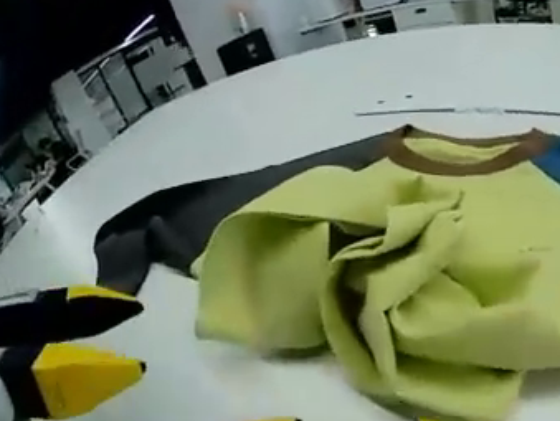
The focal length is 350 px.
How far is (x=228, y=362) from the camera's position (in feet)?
0.59

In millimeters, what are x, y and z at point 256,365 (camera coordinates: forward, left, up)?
(171, 14, -81)

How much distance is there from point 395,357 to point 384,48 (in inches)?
28.75

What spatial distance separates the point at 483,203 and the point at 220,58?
8.833 ft

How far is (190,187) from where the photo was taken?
0.38 metres

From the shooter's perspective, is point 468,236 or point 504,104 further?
point 504,104

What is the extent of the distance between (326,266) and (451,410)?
0.259ft

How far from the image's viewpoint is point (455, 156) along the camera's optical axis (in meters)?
0.24

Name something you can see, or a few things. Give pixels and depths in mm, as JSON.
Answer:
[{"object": "brown collar", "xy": [465, 151], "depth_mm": 242}, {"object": "black sleeve", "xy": [162, 240], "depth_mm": 310}, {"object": "flat white strip", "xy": [481, 111], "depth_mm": 299}]

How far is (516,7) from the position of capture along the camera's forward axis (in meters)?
3.06

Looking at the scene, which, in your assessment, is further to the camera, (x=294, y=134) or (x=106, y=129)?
(x=106, y=129)

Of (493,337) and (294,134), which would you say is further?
(294,134)

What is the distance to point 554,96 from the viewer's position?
0.27 m

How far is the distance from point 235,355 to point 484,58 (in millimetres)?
528

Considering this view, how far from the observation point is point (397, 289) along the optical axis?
124 mm

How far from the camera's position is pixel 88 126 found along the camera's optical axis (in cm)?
501.4

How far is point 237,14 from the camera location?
240.4 centimetres

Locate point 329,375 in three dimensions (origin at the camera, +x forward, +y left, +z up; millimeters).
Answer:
(148, -21, -76)
